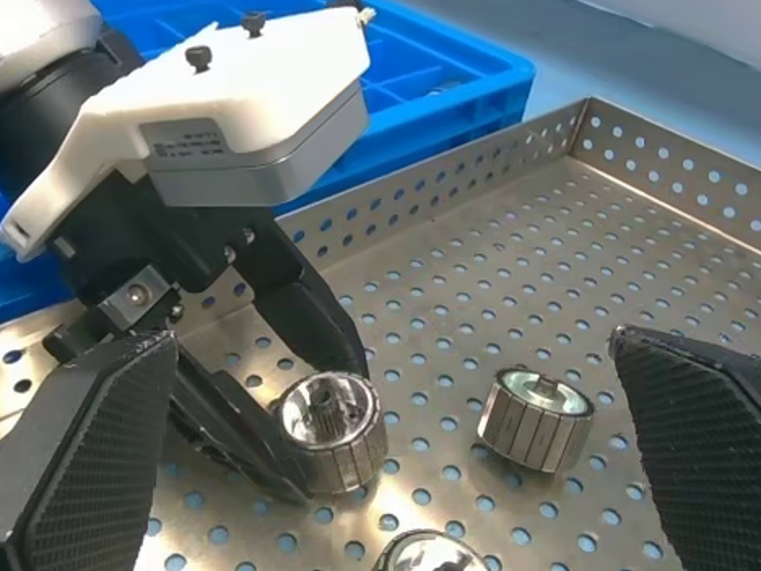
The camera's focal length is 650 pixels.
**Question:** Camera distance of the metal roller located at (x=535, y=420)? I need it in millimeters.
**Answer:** roughly 215 mm

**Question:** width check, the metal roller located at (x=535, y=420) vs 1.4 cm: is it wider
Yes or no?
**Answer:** yes

